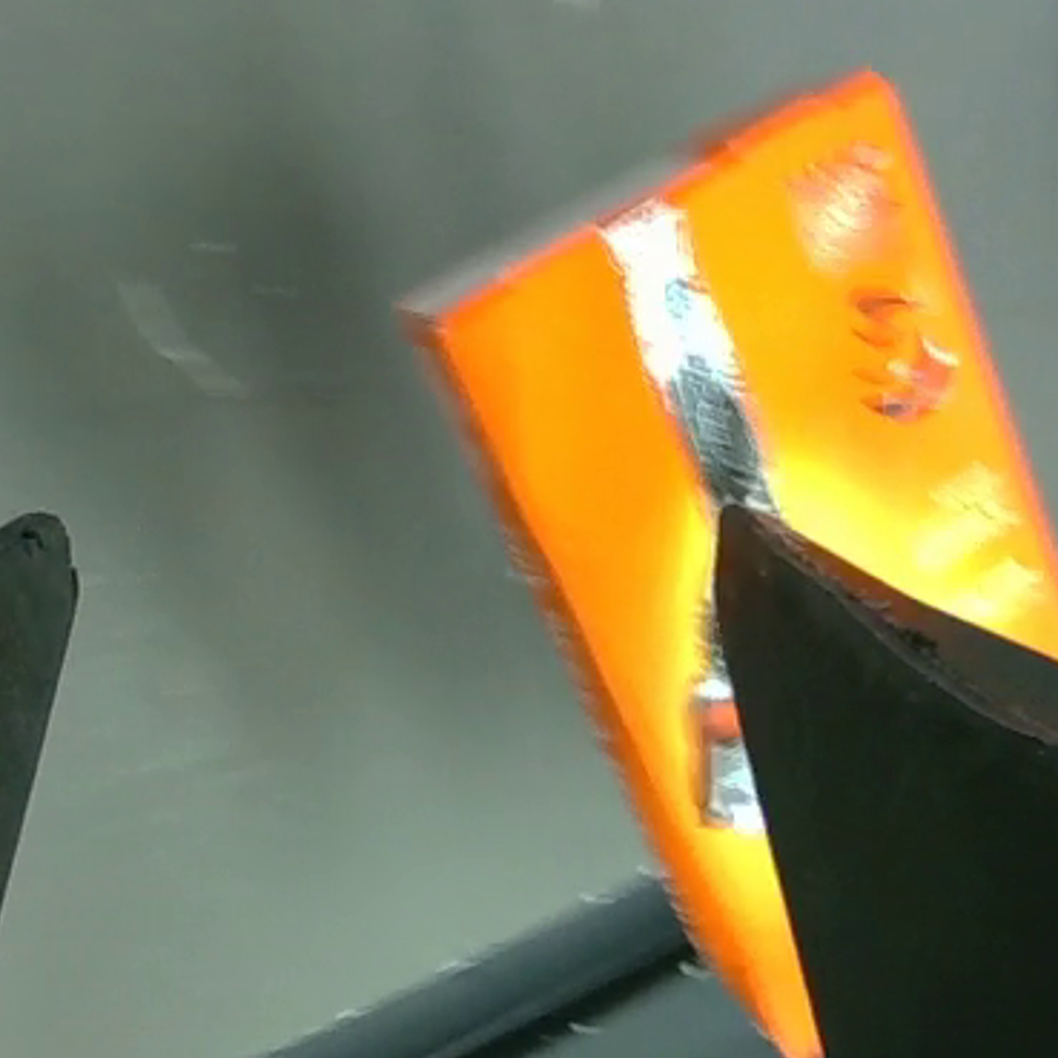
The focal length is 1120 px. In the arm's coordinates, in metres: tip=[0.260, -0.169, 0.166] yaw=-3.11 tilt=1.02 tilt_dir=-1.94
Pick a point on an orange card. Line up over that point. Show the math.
Orange card: at (746, 328)
Going straight down, the gripper lands at: (73, 490)
Offset right in the picture ≈ 0.082 m
Offset up in the picture ≈ 0.032 m
Picture right, in the arm's axes = (cos(yaw), sin(yaw)) = (cos(-3.11), sin(-3.11)) = (-1.000, -0.032)
Picture up, in the arm's axes = (-sin(yaw), cos(yaw)) = (0.032, -1.000)
Move = offset right · picture right + offset up · picture up = 0.082 · (-1.000, -0.032) + 0.032 · (0.032, -1.000) = (-0.081, -0.035) m
Target = tip + move = (0.260, -0.169) + (-0.081, -0.035) = (0.179, -0.204) m
Distance to move = √((-0.081)² + (-0.035)²) = 0.088 m
Lined up before the move (within 0.02 m)? 0.088 ≥ 0.02, so no
